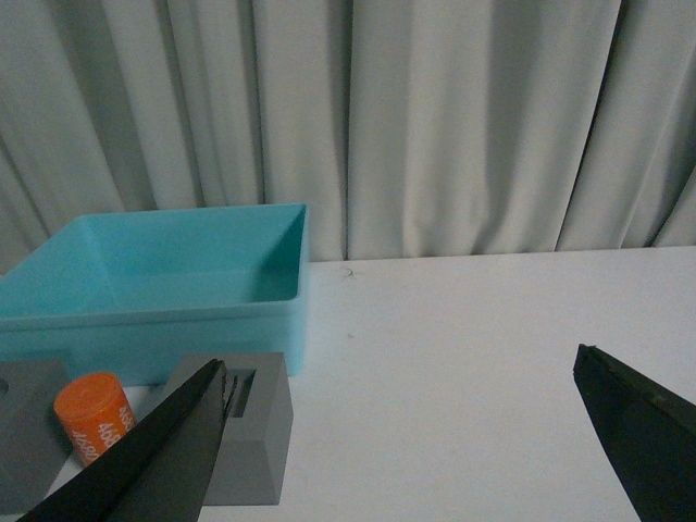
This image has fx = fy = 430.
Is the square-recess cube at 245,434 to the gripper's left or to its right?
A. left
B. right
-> A. left
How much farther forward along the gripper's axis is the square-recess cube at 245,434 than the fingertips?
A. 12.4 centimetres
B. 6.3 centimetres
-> A. 12.4 centimetres
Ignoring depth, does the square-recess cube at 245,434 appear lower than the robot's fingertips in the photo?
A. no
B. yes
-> B. yes
